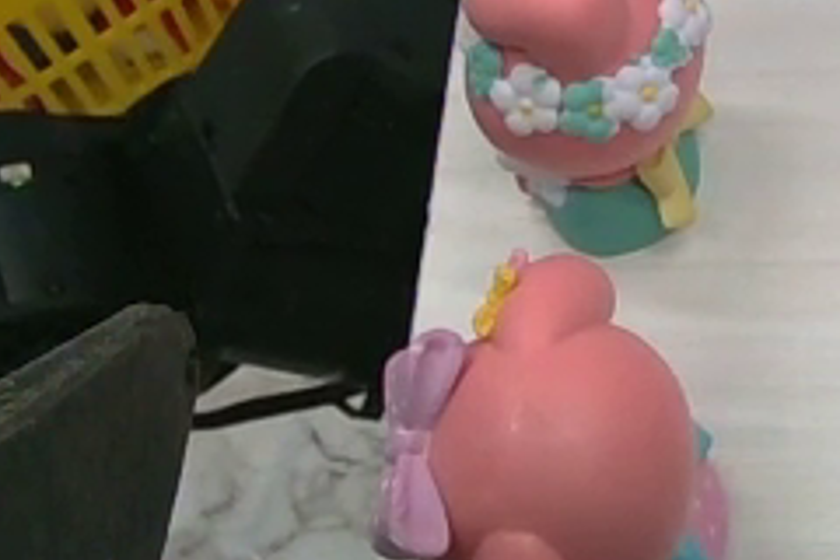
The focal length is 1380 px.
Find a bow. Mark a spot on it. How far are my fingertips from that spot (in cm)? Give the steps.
Where the fingertips would meet: at (569, 340), depth ≈ 14.9 cm
Bow: at (425, 369), depth ≈ 18.0 cm
Forward = object depth - fingertip depth = 18.0 - 14.9 = 3.1 cm
Right of the fingertips ≈ -2.0 cm
Down from the fingertips ≈ 0.8 cm
Total distance = √(forward² + right² + down²) = √(3.1² + (-2.0)² + 0.8²) = 3.8 cm
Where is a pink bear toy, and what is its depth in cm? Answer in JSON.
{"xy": [551, 484], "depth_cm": 17.1}
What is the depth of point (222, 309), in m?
0.319
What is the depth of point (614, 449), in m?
0.175
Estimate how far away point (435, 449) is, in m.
0.178
